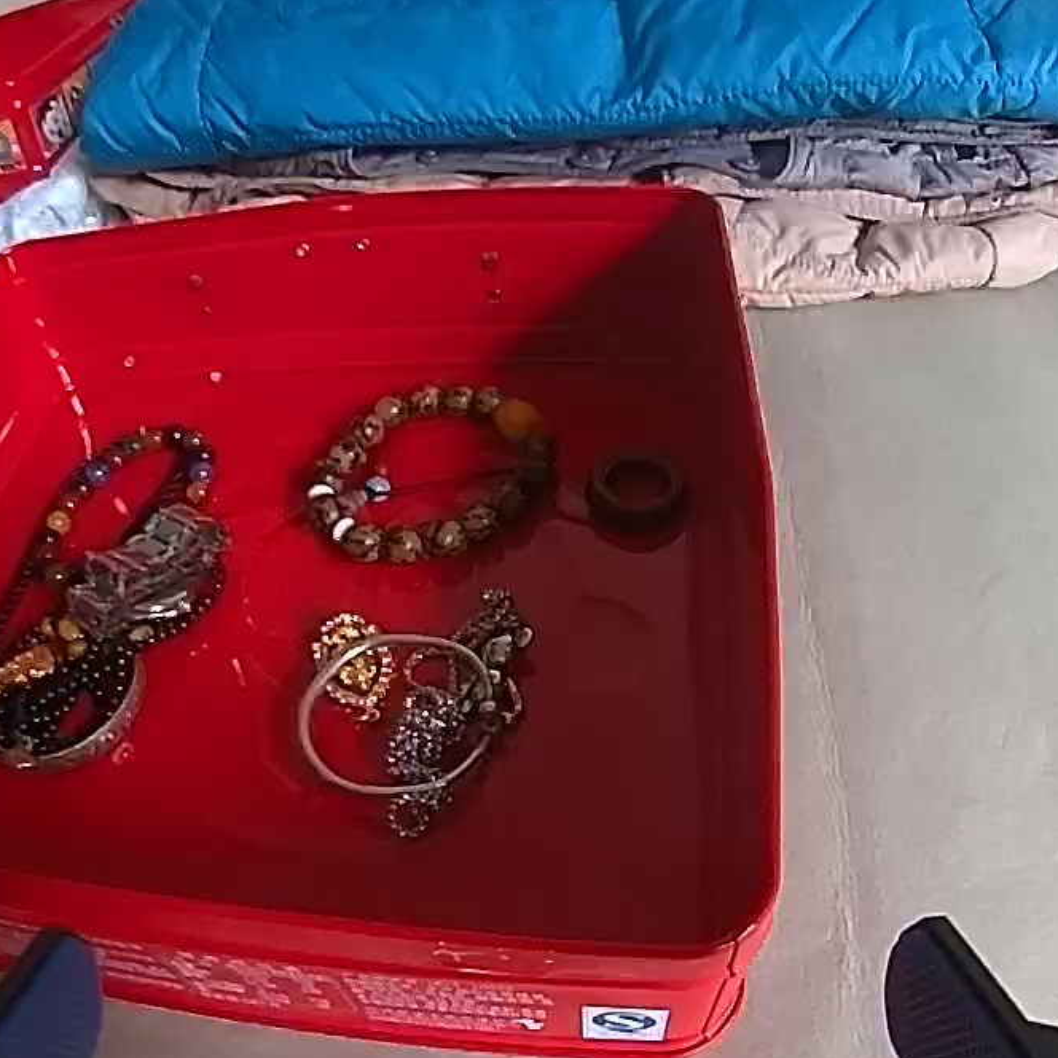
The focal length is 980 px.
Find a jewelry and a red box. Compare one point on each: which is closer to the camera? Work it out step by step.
Jewelry: pixel (336, 502), depth ~ 27.7 cm
Red box: pixel (585, 904), depth ~ 20.7 cm
Comparison: 20.7 < 27.7
Answer: red box
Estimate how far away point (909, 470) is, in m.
0.277
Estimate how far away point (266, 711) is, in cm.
24.7
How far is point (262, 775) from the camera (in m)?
0.236
